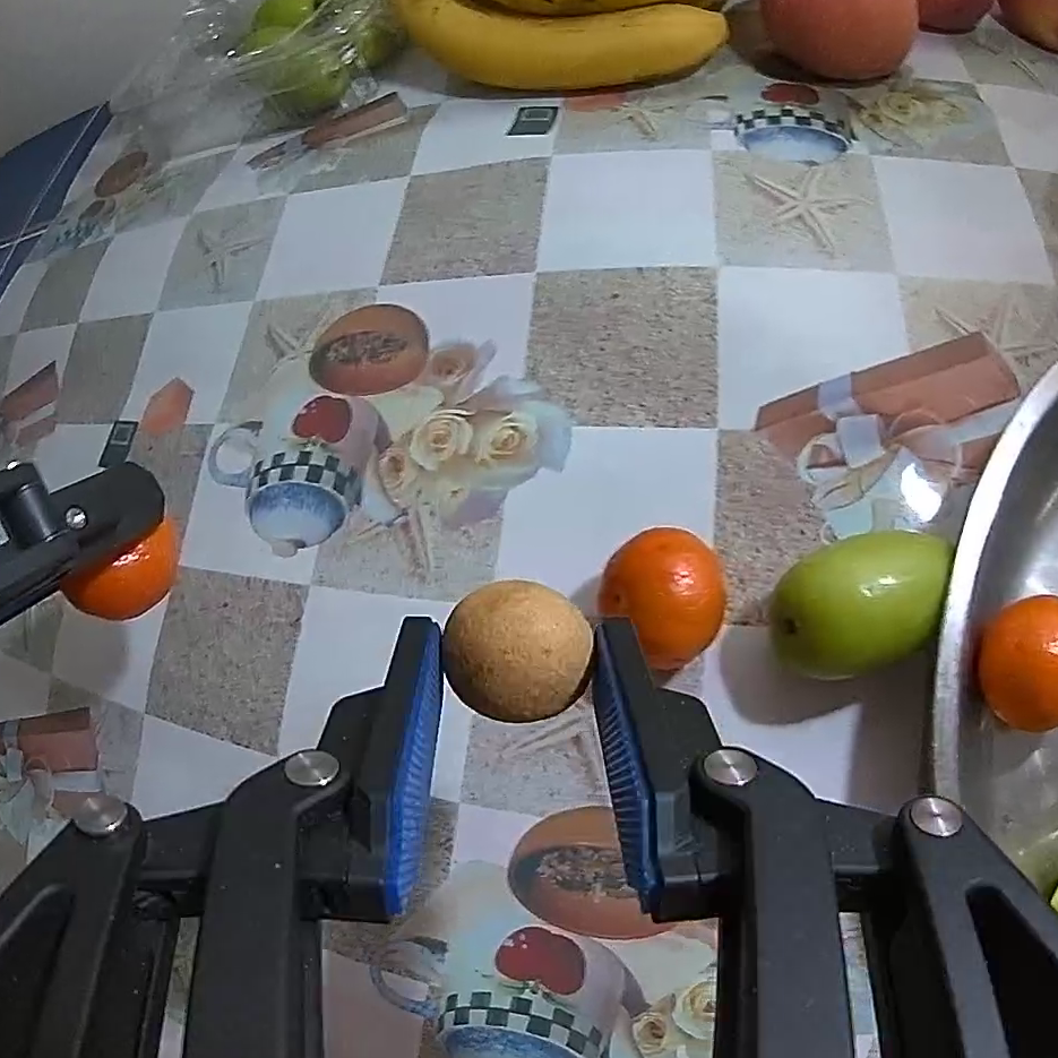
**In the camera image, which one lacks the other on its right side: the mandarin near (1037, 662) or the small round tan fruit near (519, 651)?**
The mandarin

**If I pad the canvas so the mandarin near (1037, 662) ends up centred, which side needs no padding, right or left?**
Left

